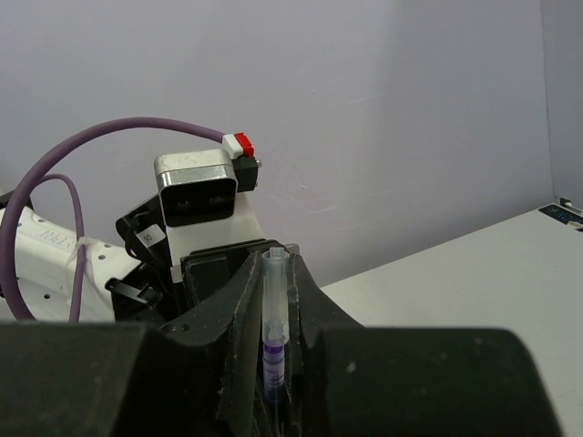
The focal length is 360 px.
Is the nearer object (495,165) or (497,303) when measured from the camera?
(497,303)

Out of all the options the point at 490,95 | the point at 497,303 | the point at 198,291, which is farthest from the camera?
the point at 490,95

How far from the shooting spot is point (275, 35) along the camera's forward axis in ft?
1.97

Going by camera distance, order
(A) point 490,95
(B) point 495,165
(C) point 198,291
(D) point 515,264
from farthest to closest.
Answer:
(B) point 495,165 → (A) point 490,95 → (D) point 515,264 → (C) point 198,291

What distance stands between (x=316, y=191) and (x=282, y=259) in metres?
0.58

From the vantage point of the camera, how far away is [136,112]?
0.63 meters

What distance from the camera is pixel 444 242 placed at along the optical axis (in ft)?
2.57

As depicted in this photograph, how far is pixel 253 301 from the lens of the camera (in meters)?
0.10

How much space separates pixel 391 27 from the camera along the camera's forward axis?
611 mm

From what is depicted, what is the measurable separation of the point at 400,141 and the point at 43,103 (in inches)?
25.42

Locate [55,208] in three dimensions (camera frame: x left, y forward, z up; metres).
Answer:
(0.455, 0.679, 0.029)

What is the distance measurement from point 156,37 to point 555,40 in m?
0.69

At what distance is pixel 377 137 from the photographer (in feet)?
2.24

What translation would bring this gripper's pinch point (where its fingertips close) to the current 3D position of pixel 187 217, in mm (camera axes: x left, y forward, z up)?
(55, 59, 20)

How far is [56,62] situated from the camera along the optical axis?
1.916ft

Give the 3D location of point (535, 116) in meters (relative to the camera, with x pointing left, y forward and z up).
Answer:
(-0.476, 0.690, 0.211)

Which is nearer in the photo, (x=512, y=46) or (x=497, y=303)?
(x=497, y=303)

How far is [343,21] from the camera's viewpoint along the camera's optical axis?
0.60 meters

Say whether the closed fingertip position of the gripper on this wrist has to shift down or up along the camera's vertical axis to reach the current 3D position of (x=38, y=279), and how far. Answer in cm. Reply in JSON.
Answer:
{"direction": "down", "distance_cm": 4.1}

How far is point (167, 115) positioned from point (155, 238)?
43.7 cm

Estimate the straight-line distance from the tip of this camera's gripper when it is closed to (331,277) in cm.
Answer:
66.1

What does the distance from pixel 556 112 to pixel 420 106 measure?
25.9 cm

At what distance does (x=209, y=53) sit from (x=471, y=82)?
47.6 centimetres

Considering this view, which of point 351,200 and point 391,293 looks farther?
point 351,200

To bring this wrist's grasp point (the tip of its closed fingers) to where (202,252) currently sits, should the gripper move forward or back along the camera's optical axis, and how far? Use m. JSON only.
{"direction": "forward", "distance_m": 0.057}

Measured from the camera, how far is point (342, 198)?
2.385ft

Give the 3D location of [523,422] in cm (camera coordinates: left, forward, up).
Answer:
(-1.9, 3.0, -1.7)
